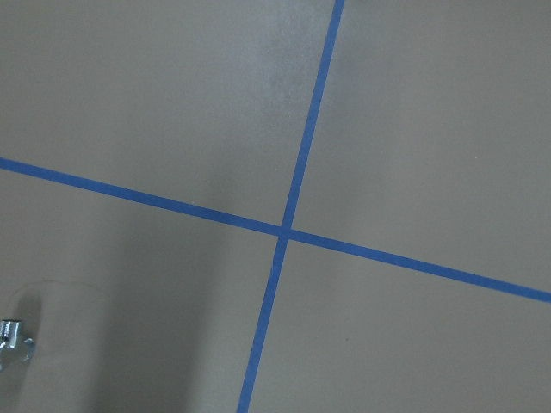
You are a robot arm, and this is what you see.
Less than 200 millimetres from the camera: is that where the spot at [252, 370] is? No
distance from camera to the spot at [393, 175]? Answer in mm. 409 millimetres
Length of the straight line joining the spot at [531, 369] and the spot at [439, 27]? Answer in mm. 370 millimetres
How far does the spot at [337, 71] lie from the point of view of this shot? Answer in mm. 418 millimetres
Now find how far the spot at [102, 190] is from the spot at [234, 54]. Answer in mm. 191 millimetres
What depth does the camera see the spot at [531, 369] at? Answer in mm. 396 millimetres
Guess how far the spot at [102, 190] is from the lens. Answer in mm. 381 millimetres
